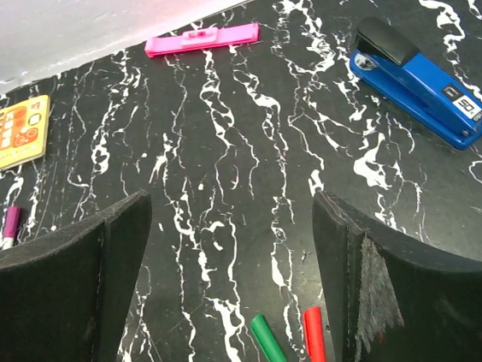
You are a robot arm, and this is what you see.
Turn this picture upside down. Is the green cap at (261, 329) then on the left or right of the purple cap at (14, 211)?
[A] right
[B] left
[B]
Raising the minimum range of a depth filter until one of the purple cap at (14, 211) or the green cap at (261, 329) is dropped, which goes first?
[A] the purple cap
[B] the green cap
[B]
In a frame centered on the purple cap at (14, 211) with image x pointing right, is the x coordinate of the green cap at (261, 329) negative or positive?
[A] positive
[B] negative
[A]
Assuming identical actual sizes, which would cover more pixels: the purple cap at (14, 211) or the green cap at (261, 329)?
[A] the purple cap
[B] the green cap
[B]
